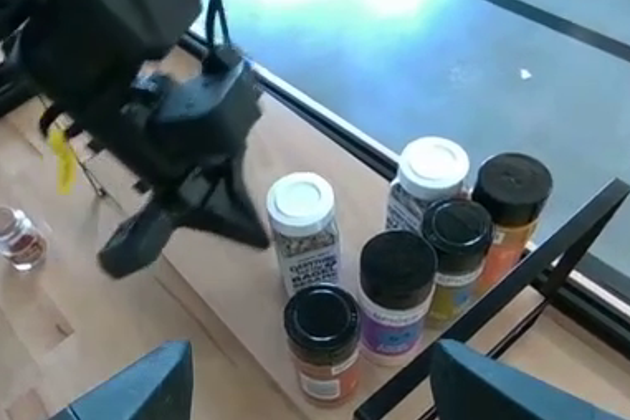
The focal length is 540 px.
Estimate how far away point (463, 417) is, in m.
0.091
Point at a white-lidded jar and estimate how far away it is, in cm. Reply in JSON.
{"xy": [300, 199], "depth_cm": 29.5}
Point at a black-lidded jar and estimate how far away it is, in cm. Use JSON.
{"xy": [399, 262], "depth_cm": 31.4}
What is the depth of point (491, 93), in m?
1.685
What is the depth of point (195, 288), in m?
0.456
